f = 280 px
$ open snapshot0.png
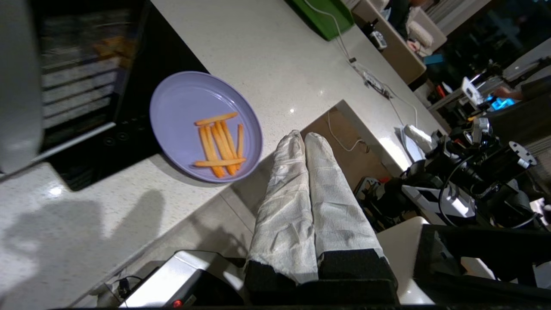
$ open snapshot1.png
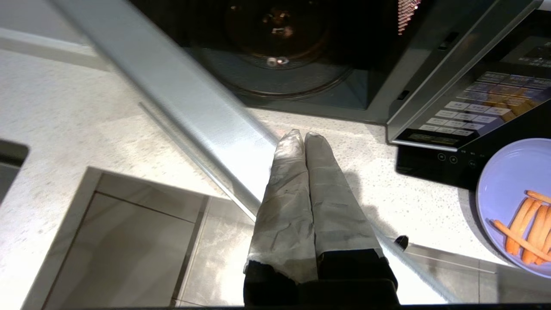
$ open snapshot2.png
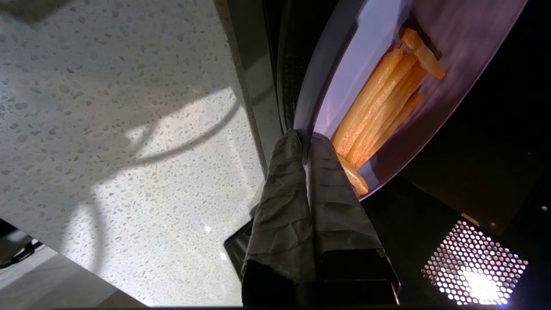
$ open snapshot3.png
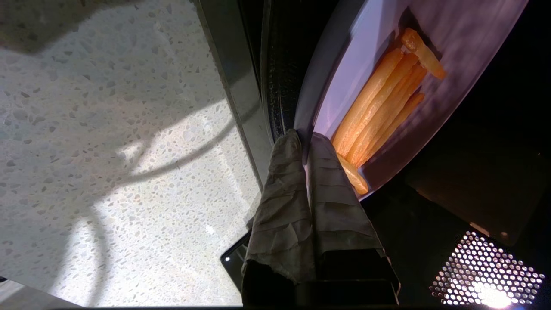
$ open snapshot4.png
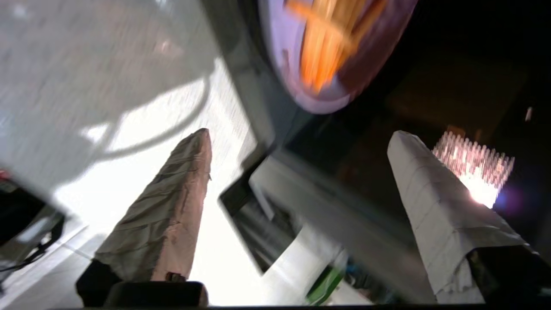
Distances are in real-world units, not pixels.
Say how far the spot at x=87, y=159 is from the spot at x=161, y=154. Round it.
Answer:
6 cm
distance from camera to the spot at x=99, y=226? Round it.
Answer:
23 cm
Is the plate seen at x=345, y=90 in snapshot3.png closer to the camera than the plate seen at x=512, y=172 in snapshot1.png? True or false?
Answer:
true
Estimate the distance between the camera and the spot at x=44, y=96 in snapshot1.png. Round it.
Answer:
47 cm
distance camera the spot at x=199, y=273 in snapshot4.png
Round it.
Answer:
39 cm
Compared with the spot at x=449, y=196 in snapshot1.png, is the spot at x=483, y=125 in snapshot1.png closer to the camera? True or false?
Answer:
true
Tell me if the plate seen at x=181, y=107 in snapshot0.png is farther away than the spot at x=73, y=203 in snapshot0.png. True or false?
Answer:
true
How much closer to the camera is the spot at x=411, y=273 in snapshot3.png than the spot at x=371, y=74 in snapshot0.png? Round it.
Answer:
84 cm
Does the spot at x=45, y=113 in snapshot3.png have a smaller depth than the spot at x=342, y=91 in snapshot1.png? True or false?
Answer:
true
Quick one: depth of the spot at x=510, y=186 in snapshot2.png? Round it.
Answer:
25 cm
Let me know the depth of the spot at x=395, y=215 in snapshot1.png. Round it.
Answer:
42 cm
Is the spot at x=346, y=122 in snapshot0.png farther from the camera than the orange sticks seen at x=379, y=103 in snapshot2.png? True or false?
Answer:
true
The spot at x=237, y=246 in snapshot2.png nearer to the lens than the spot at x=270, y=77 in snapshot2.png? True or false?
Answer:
false
